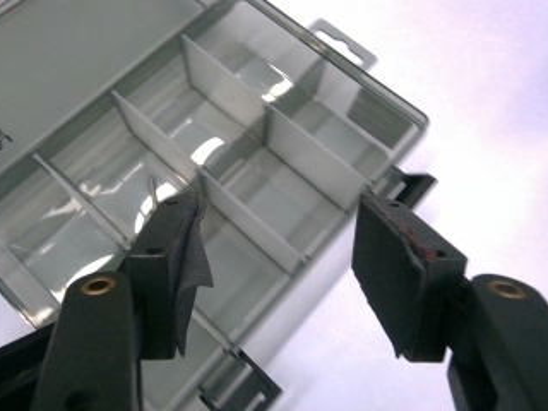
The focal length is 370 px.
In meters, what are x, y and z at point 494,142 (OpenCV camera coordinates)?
(0.137, -0.039, 0.244)

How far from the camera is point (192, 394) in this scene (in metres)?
0.143

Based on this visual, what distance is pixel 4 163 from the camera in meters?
0.184

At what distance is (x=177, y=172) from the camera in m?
0.211

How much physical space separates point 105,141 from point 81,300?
0.174m

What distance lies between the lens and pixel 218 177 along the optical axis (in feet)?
0.641

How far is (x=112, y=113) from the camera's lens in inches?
7.50

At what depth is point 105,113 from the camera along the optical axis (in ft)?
0.615

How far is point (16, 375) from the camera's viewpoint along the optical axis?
60mm

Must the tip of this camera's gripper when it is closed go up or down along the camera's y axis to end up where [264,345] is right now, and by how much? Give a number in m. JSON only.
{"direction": "down", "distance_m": 0.064}

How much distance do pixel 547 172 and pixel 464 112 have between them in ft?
0.197

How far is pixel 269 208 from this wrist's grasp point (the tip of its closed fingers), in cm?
9.9

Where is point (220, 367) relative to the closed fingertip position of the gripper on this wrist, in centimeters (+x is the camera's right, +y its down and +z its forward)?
(-2.2, 5.9, 3.6)

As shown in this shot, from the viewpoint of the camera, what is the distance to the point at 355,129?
234mm

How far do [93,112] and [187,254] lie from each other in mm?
134

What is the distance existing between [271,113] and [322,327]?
0.374 ft

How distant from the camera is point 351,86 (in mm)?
211

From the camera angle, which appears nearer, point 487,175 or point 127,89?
point 127,89

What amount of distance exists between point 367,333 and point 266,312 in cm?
7.0

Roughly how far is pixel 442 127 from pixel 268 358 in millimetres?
176

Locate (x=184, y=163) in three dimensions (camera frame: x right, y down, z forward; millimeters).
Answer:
(-46, -21, 186)

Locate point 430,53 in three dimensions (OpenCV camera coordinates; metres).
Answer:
(0.106, -0.103, 0.262)

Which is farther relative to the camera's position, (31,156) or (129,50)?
(129,50)

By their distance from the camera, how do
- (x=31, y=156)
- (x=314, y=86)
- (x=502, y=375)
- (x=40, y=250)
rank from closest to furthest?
(x=502, y=375)
(x=31, y=156)
(x=40, y=250)
(x=314, y=86)

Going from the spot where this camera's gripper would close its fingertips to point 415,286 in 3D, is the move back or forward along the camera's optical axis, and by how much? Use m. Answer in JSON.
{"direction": "back", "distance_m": 0.039}

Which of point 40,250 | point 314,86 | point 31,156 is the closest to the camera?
point 31,156

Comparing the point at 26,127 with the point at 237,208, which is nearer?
the point at 237,208
